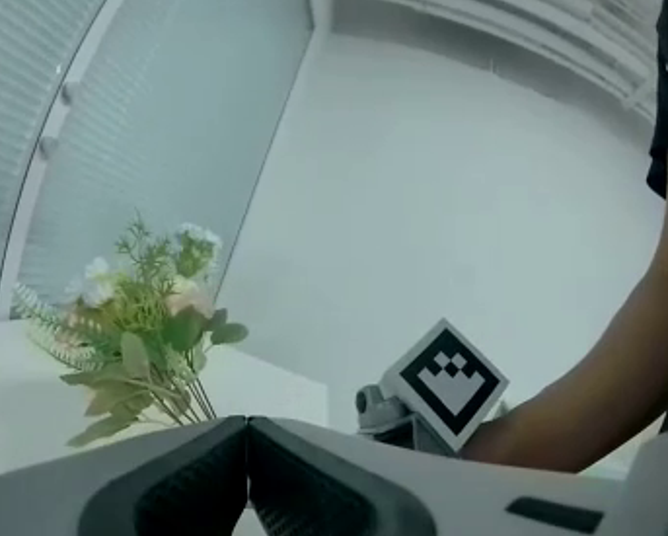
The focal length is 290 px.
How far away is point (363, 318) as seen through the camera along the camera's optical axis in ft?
4.967

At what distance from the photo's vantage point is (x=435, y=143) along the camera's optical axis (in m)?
1.659

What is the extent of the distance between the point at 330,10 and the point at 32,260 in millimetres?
2189

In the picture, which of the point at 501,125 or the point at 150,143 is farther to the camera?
the point at 501,125

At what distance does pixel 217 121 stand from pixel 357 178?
84.8 centimetres

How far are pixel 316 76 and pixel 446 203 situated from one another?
1054 millimetres

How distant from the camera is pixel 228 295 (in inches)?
57.05

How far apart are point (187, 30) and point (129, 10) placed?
0.220m

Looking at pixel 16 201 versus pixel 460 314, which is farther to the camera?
pixel 460 314

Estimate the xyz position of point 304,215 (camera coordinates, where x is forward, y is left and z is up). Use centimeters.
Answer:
(153.1, 14.6, 27.6)

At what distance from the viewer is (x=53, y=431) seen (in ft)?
0.740

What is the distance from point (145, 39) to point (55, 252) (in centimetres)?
53.2

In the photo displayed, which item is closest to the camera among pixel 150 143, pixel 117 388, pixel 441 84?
pixel 117 388

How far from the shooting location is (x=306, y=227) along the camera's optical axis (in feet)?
5.006

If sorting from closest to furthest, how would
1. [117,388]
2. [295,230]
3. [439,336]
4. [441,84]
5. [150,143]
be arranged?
1. [117,388]
2. [439,336]
3. [150,143]
4. [295,230]
5. [441,84]

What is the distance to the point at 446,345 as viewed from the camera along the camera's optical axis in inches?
7.82

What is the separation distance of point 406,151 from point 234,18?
44.03 inches

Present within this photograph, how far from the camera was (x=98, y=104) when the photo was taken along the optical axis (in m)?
0.428

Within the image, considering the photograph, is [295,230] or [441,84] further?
[441,84]

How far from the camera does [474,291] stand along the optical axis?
158.9 centimetres

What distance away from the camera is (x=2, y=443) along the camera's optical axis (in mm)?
159

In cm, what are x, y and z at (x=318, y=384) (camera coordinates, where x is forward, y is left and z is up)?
(77.6, 3.2, -31.7)

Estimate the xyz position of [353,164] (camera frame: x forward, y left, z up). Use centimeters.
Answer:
(159.0, -11.9, 55.6)
